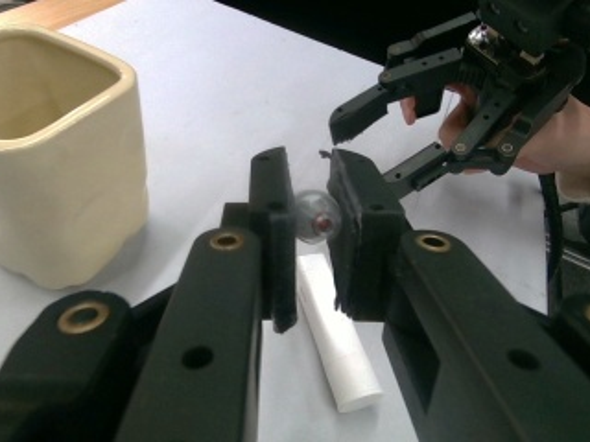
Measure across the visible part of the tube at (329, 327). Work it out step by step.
Physical size ≈ 9.0 cm
Endpoints: (299, 256), (363, 407)
Size in pixels = √((363 − 299)² + (407 − 256)²) = 164 px
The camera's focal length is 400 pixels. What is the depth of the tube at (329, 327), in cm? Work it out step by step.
Distance = focal length × physical size ÷ size in pixels = 400 × 9.0 ÷ 164 = 22.0 cm
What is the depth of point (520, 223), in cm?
34.1
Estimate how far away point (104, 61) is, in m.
0.19
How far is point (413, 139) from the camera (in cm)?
39.1
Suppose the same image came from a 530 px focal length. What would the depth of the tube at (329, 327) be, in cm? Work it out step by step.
Distance = focal length × physical size ÷ size in pixels = 530 × 9.0 ÷ 164 = 29.1 cm
